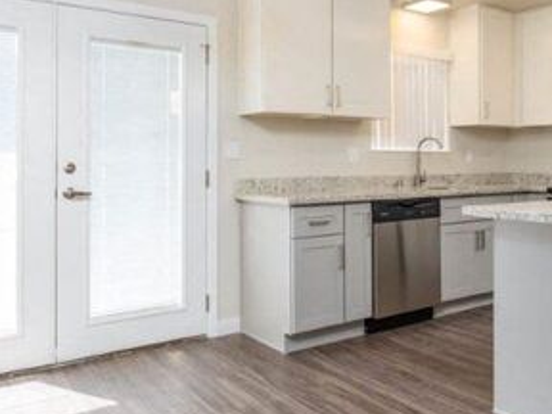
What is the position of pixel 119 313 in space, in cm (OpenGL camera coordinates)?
(-89, -61, -357)

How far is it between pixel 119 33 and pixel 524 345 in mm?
2699

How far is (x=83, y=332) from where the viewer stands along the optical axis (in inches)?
136

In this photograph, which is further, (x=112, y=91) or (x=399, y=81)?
(x=399, y=81)

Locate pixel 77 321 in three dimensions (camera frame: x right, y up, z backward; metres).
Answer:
(-1.09, -0.63, -3.44)

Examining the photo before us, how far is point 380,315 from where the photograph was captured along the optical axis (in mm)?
3832

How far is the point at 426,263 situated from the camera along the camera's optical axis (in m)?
4.01

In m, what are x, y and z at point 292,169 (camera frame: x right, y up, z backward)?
(0.13, 0.27, -4.16)

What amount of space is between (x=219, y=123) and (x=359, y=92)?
100 cm

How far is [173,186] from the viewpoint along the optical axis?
367 cm

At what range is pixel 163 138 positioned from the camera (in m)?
3.62

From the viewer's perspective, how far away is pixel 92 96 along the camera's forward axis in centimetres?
339

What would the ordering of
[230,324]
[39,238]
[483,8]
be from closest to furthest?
[39,238] → [230,324] → [483,8]

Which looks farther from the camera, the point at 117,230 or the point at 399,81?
the point at 399,81

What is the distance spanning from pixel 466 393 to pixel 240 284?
1690mm

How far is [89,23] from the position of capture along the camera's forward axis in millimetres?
3346

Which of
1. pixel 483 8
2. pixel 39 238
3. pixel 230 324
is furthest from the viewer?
pixel 483 8

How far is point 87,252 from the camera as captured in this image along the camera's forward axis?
11.3ft

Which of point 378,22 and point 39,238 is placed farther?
point 378,22

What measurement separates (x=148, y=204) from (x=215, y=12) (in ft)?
4.26

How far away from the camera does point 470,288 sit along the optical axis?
4.27 metres

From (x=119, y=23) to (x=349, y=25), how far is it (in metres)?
1.50

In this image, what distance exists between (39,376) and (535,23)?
448 centimetres
